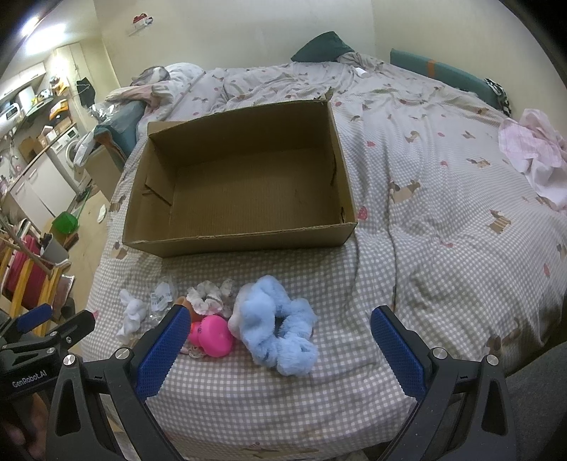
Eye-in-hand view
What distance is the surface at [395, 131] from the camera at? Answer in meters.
In this image, the depth of the surface at [395, 131] is roughly 0.423 metres.
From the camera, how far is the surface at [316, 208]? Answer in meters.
The image puts the surface at [316, 208] at a depth of 0.311 metres.
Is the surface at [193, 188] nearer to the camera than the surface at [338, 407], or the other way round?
Between the surface at [338, 407] and the surface at [193, 188], the lens is nearest to the surface at [338, 407].
